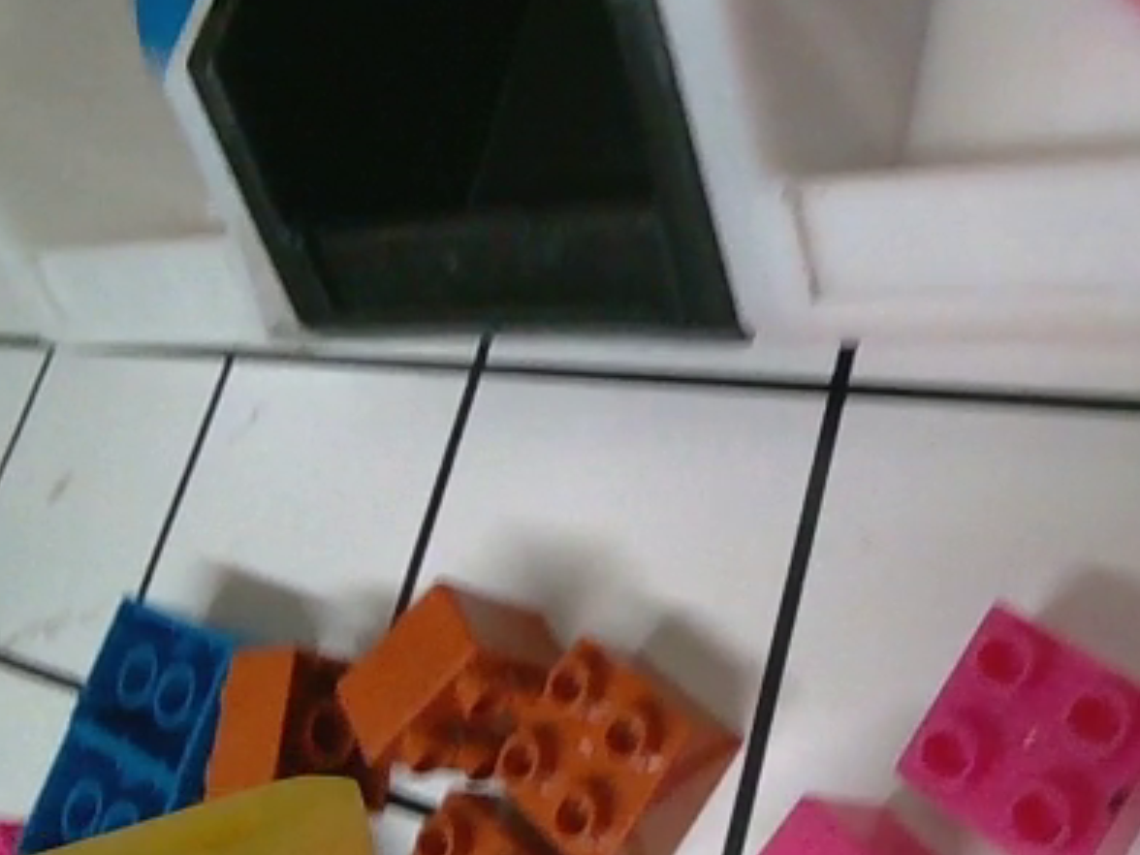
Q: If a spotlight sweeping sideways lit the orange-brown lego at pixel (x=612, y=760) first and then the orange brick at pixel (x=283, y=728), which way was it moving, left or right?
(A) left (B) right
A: (A)
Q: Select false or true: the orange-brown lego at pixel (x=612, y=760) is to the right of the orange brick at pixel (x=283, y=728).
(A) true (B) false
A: (A)
